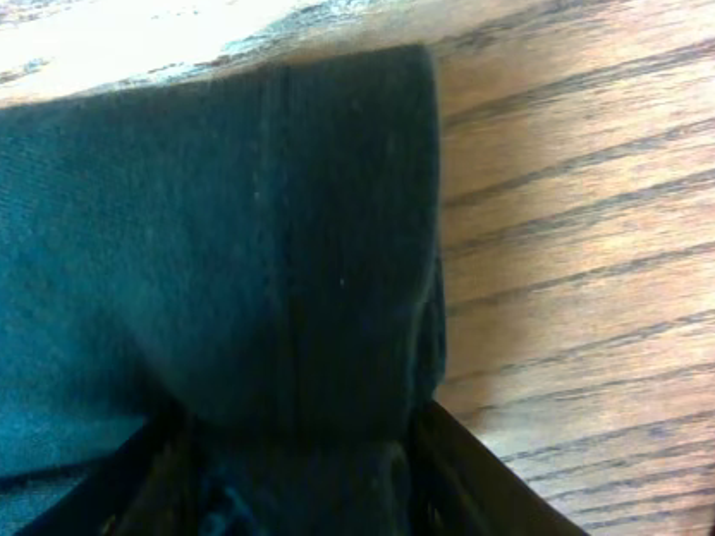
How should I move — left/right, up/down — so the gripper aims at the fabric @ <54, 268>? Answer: 1.5 inches to the left; 1.1 inches up.
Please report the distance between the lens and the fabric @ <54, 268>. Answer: 3.4 inches.
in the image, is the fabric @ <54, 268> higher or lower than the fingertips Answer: Higher.
